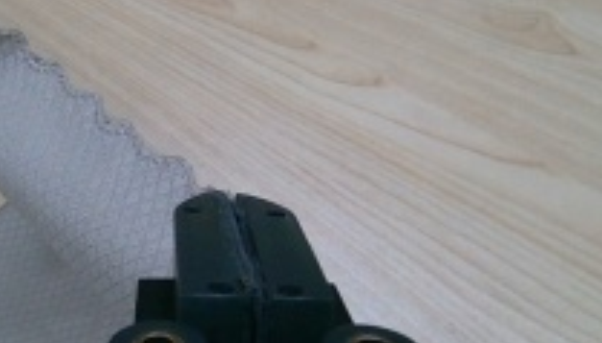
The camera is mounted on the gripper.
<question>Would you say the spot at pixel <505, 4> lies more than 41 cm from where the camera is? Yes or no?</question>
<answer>no</answer>
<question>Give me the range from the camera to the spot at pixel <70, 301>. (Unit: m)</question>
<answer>The spot at pixel <70, 301> sits about 0.184 m away.</answer>
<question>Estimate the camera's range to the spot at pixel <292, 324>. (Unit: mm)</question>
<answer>Its depth is about 77 mm.</answer>
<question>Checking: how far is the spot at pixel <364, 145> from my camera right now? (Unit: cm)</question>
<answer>About 23.6 cm.</answer>
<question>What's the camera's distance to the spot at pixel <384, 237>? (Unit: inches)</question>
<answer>I'd say 8.3 in.</answer>
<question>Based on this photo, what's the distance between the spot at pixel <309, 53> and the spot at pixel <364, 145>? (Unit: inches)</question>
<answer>~2.2 in</answer>
